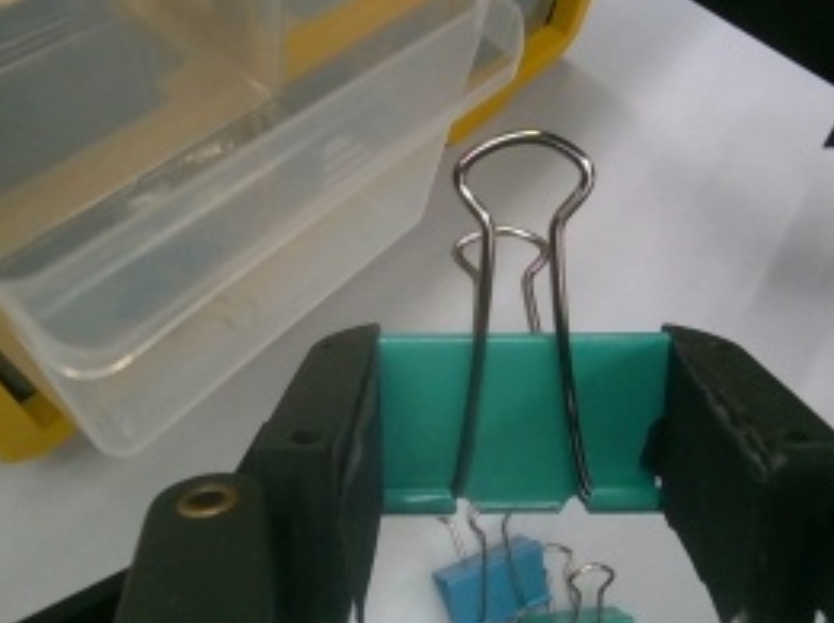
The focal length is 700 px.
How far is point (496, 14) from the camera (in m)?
0.149
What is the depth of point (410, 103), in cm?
14.1
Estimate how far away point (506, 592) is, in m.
0.272
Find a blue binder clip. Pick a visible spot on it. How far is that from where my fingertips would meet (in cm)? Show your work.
Where the fingertips would meet: at (512, 385), depth ≈ 11.4 cm
Blue binder clip: at (493, 586), depth ≈ 27.0 cm
Ahead = object depth - fingertip depth = 27.0 - 11.4 = 15.6 cm
Right of the fingertips ≈ 0.6 cm
Down from the fingertips ≈ 8.9 cm
Distance = sqrt(ahead^2 + right^2 + down^2) = sqrt(15.6^2 + 0.6^2 + 8.9^2) = 18.0 cm
